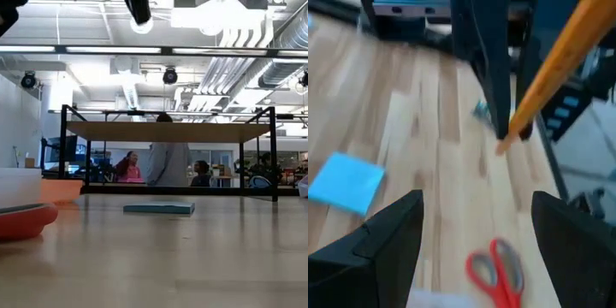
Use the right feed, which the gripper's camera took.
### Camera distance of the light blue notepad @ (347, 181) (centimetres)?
36.9 cm

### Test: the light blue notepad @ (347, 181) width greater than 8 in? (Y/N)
N

